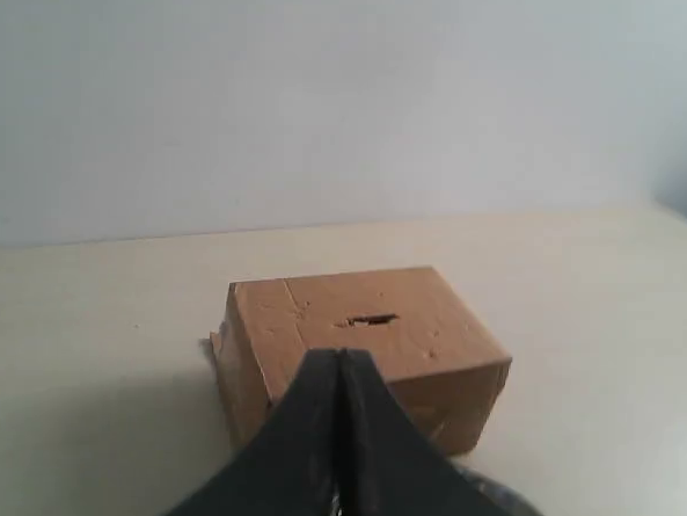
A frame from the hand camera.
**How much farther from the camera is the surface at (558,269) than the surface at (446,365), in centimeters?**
35.4

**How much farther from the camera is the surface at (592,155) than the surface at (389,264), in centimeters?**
16.4

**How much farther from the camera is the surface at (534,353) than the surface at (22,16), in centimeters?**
9.1

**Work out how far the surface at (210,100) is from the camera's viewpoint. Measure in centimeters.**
62.4

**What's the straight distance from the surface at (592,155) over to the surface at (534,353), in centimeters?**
41.9

